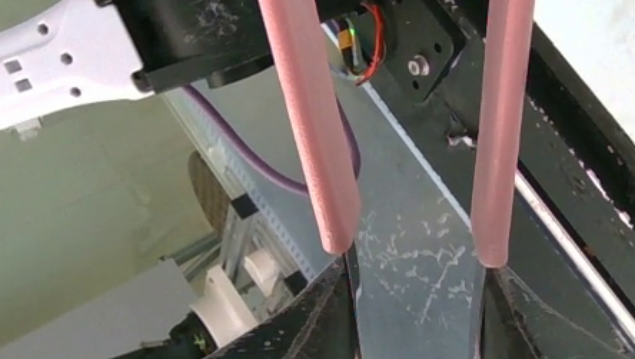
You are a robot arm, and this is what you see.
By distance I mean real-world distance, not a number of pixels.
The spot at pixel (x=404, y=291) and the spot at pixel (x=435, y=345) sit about 0.06 metres from each other.
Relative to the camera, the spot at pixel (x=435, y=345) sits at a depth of 0.57 metres.
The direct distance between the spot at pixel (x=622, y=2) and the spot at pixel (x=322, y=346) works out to 0.23 metres.
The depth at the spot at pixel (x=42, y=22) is 0.34 metres.
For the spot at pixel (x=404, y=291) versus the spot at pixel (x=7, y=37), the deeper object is the spot at pixel (x=404, y=291).
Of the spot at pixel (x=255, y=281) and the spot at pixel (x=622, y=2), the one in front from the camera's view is the spot at pixel (x=622, y=2).
